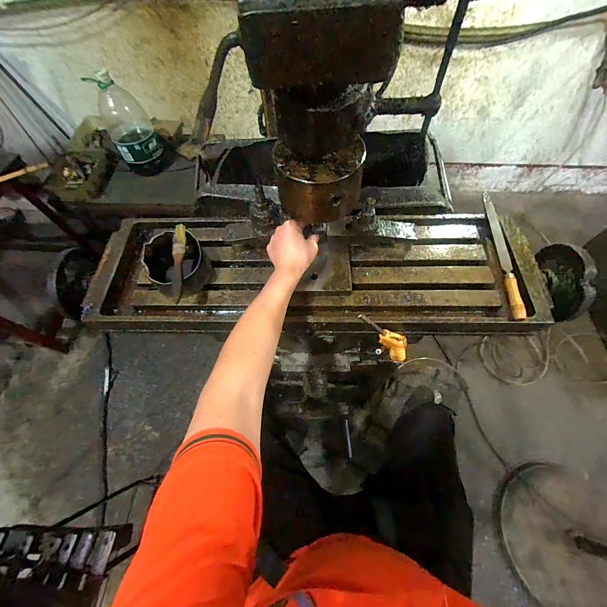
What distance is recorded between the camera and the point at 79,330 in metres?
1.40

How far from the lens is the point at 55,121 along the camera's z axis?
1.55m

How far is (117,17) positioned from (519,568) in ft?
8.41

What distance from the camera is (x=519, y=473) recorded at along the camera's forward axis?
3.574 ft

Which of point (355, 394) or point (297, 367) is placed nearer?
point (297, 367)

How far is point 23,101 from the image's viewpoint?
59.68 inches

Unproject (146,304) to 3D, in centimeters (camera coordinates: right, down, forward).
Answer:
(-28.0, 0.1, 50.9)

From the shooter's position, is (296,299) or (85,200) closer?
(296,299)

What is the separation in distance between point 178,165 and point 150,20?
534 millimetres

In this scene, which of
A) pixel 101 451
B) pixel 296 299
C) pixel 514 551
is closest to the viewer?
pixel 296 299

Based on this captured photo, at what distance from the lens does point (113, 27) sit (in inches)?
47.28

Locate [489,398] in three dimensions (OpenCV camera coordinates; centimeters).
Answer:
(80.9, 41.1, 123.7)

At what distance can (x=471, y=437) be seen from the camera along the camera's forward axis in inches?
46.46

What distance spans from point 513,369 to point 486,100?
126.3 centimetres

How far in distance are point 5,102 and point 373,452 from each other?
2395mm

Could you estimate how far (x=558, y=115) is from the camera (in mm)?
1376

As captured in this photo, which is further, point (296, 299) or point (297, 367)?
point (297, 367)

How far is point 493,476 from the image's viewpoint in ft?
3.63

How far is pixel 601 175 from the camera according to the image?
5.405ft

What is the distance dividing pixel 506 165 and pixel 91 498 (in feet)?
8.52

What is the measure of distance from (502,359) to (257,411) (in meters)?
1.36

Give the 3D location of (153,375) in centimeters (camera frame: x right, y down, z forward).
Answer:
(-70.6, 33.9, 134.3)

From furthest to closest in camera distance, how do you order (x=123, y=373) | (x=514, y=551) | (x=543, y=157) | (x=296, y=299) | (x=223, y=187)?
(x=543, y=157)
(x=123, y=373)
(x=514, y=551)
(x=223, y=187)
(x=296, y=299)
